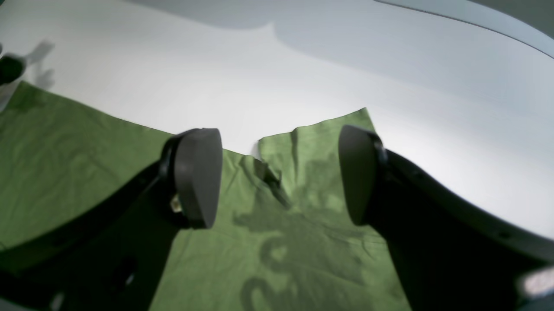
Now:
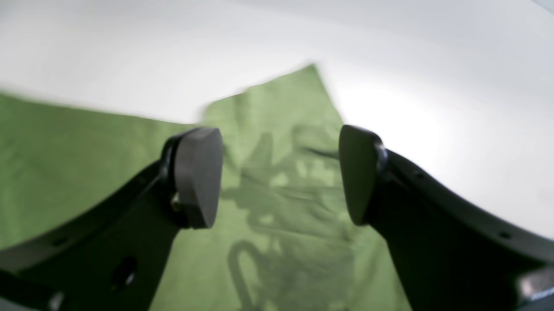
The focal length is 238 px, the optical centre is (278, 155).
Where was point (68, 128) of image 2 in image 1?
[142, 147]
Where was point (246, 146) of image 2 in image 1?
[294, 181]
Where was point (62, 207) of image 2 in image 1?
hidden
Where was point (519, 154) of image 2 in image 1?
out of view
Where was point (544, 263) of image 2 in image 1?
on the gripper
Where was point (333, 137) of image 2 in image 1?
hidden
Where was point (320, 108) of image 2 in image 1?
hidden
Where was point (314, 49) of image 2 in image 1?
[364, 99]
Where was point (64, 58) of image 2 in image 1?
[148, 87]
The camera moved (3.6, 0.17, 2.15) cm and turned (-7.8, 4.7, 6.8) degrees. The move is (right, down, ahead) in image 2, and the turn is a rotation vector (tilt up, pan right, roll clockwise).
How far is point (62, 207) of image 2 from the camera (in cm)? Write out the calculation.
Same point in image 1: hidden, so can't triangulate
Depth by eye ≈ 25.0 cm
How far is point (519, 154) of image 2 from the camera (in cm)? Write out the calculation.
Same point in image 1: out of view, so can't triangulate
Depth by eye ≈ 32.6 cm
